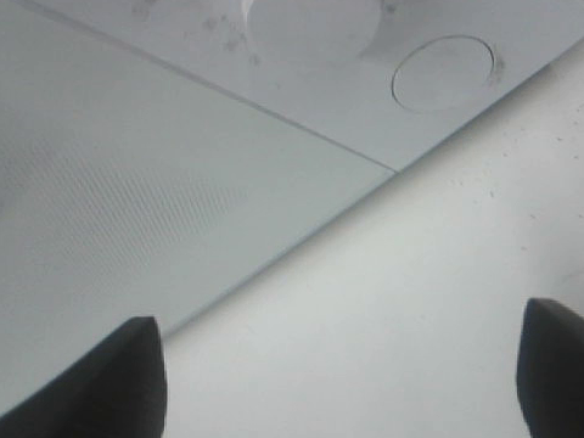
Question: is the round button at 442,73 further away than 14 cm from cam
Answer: yes

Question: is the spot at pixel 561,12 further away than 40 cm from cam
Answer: no

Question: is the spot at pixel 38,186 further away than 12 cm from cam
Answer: yes

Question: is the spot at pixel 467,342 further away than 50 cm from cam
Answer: no

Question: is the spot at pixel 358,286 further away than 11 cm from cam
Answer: yes

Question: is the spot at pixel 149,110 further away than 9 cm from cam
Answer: yes

